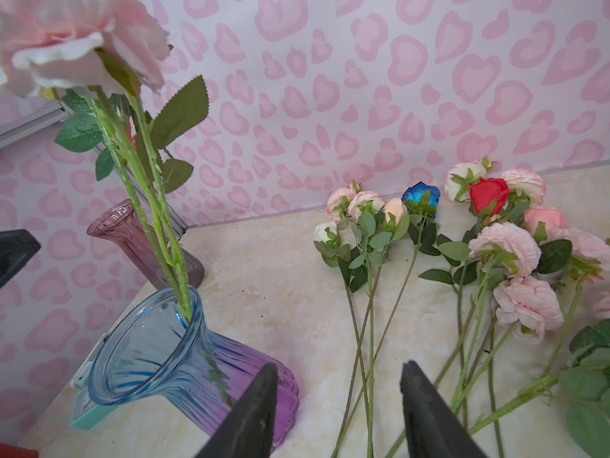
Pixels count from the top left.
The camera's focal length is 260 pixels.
If the right side of the image is trimmed away right up to the gripper, is the vase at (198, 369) removed?
1: yes
2: no
Answer: 2
In the camera view, does sliding the peach rose at (526, 296) toward the vase mean moving it right or left?
1: right
2: left
Answer: 2
Would a leftward sideways sweep of the gripper, in the camera's view, be the direction that could clip the peach rose at (526, 296)?
1: no
2: yes
Answer: 1
